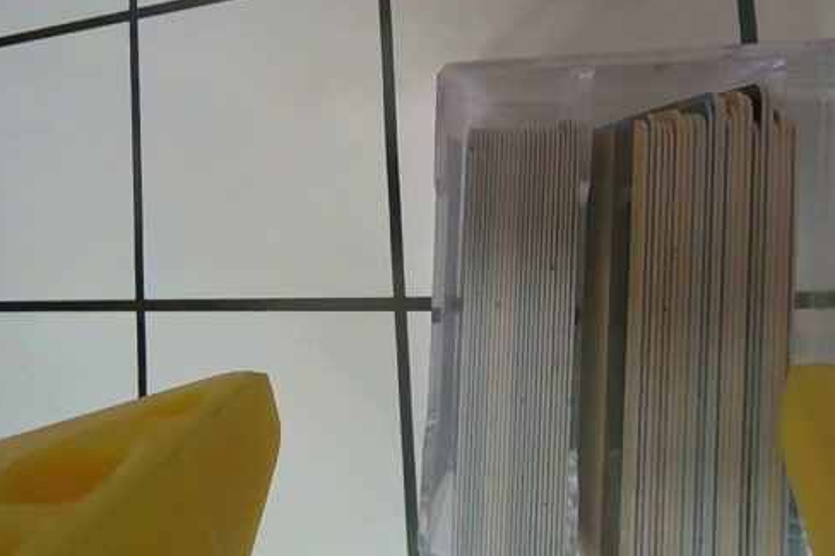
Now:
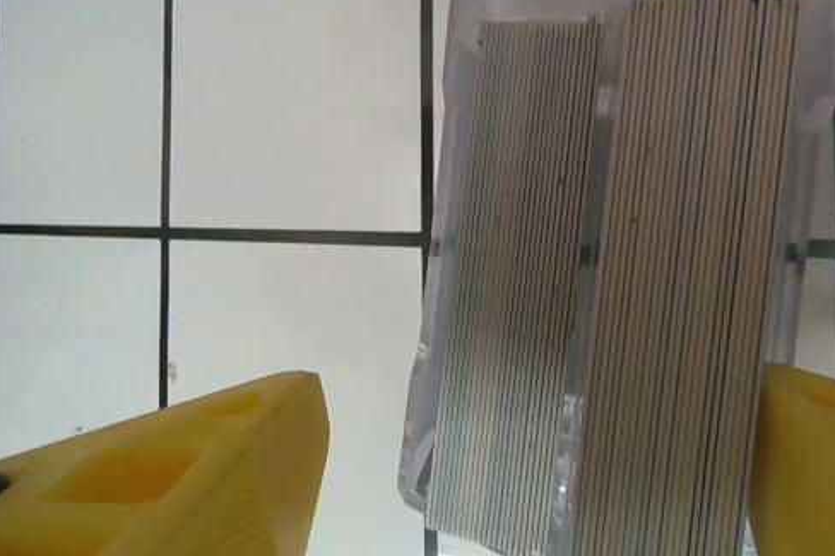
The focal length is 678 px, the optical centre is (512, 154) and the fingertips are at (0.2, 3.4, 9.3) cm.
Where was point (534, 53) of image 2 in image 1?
[521, 156]
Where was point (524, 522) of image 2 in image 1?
out of view
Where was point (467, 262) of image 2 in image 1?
[474, 345]
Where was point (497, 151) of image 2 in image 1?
[493, 244]
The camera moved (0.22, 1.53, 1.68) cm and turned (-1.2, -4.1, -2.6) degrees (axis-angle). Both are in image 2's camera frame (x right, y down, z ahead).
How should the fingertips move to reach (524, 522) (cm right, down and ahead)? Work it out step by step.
Match in image 1: out of view, so can't triangulate
Depth by eye ~ 9.8 cm
Right of the camera = (x - centre x) * depth / focal length = (524 - 512) * 9.8 / 678 = 0.2 cm
Down from the camera = (y - centre y) * depth / focal length = (522 - 154) * 9.8 / 678 = 5.3 cm
Offset = (right, down, depth) - fingertips = (0.2, 5.3, 9.8) - (0.2, 3.4, 9.3) = (0.0, 1.9, 0.5) cm
Between the fingers? no
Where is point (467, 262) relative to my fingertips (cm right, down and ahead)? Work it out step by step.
Match in image 1: (474, 345)
Lens distortion: small
Corrected for the turn = (474, 345) rotated by (1.2, 4.1, 2.6) degrees = (514, 329)
Shift in y = 329 - 262 = 67 px
Pixels from centre = 329 - 154 = 175 px
Depth = (focal length * move down - pixels from centre * move ahead) / shift = (678 * 1.53 - 175 * 1.68) / 67 = (1037.34 - 294) / 67 = 743.34 / 67 = 11.1 cm
Right of the camera = (x - centre x) * depth / focal length = (467 - 512) * 11.1 / 678 = -0.7 cm
Down from the camera = (y - centre y) * depth / focal length = (262 - 154) * 11.1 / 678 = 1.8 cm
Offset = (right, down, depth) - fingertips = (-0.7, 1.8, 11.1) - (0.2, 3.4, 9.3) = (-0.9, -1.6, 1.8) cm
Between the fingers? no
